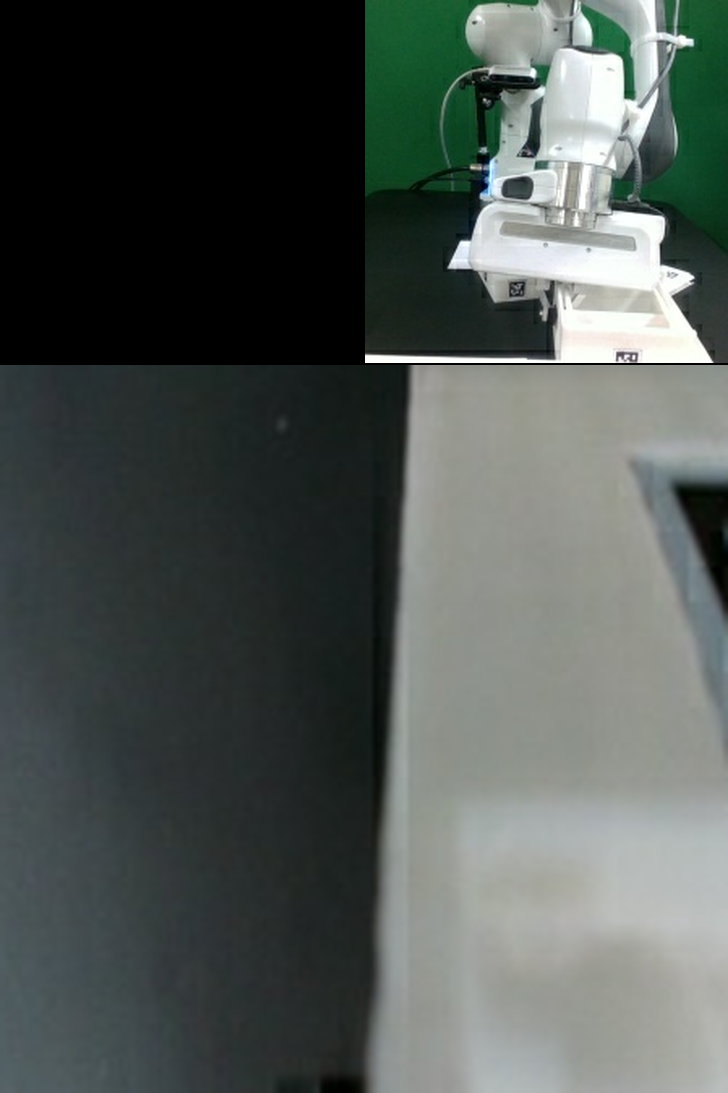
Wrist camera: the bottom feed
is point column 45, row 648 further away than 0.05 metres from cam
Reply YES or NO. YES
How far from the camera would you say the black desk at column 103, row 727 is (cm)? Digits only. 9.2
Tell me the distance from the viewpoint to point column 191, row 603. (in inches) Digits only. 3.4
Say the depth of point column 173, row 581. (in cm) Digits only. 8.5
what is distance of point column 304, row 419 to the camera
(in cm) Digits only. 7.7
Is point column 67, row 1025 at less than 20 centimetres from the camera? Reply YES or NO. YES
